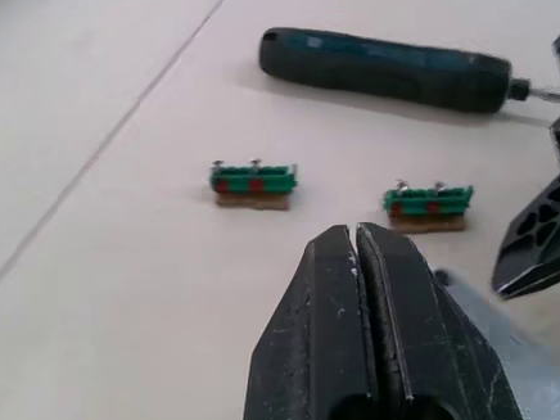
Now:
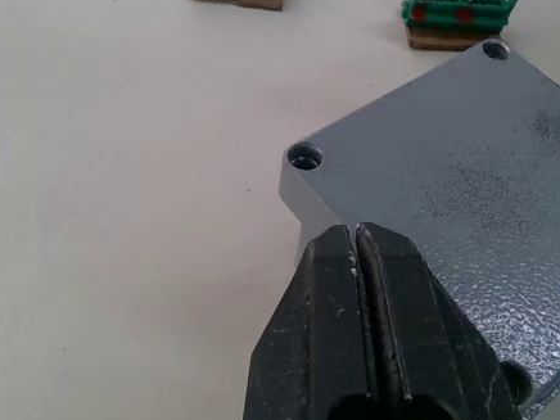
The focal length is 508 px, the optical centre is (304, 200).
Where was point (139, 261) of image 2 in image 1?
out of view
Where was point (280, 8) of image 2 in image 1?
[287, 208]
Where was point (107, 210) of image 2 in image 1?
[161, 404]
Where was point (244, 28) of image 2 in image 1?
[259, 229]
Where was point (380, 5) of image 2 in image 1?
[367, 196]
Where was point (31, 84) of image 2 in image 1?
[99, 295]
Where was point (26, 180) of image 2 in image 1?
[100, 382]
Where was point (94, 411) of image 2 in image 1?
out of view
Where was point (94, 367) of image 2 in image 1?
out of view
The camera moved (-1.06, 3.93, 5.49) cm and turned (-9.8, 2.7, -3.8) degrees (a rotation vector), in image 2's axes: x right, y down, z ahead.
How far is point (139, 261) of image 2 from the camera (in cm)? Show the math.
Match in image 1: out of view, so can't triangulate
Depth: about 14.4 cm
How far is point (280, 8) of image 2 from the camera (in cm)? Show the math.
Match in image 1: (287, 208)
Lens distortion: small
Without the rotation = (287, 208) rotated by (9.8, -2.7, 3.8) degrees = (265, 118)
Disparity in y = 118 - 8 = 110 px
Pixels from centre = 118 - 200 = -82 px
Depth = (focal length * move down - pixels from centre * move ahead) / disparity = (508 * 3.93 - (-82) * 5.49) / 110 = (1996.44 - (-450.18)) / 110 = 2446.62 / 110 = 22.2 cm
